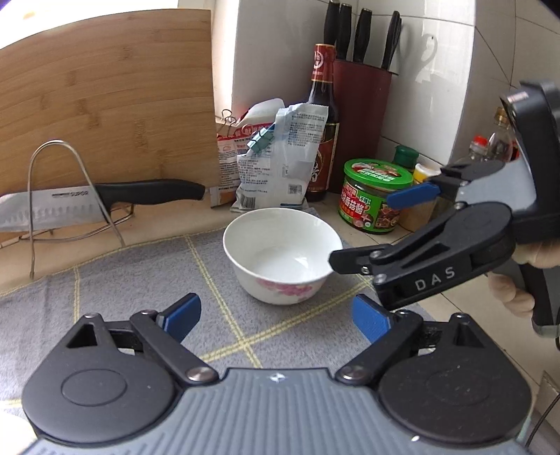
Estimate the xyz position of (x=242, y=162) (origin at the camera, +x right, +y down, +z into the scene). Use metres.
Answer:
(-0.046, -0.097, 0.335)

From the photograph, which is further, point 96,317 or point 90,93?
point 90,93

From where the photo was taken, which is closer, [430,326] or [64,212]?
[430,326]

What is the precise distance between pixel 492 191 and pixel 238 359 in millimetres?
225

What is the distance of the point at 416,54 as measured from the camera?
31.4cm

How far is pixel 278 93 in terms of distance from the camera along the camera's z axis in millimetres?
392

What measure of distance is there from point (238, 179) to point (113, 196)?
7.09 inches

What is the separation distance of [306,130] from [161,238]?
235mm

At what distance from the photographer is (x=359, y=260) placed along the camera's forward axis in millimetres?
166

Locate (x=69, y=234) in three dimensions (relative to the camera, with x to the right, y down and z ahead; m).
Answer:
(-0.292, -0.002, 0.280)

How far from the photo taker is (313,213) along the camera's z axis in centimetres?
36.3

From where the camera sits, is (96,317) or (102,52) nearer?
(96,317)

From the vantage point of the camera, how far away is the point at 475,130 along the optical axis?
31.6 cm

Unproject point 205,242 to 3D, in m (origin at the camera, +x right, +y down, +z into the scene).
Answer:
(-0.087, 0.008, 0.306)

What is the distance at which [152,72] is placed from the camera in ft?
0.779

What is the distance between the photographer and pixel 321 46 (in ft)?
0.947

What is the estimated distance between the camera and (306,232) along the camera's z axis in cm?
27.5

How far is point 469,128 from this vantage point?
1.016 feet

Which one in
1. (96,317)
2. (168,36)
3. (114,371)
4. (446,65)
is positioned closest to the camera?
(114,371)

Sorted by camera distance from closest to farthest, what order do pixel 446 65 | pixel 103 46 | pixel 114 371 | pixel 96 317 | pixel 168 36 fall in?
1. pixel 114 371
2. pixel 96 317
3. pixel 103 46
4. pixel 168 36
5. pixel 446 65

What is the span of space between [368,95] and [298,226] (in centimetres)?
25.8

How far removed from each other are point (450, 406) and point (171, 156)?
321mm

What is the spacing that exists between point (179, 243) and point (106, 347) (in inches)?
9.49
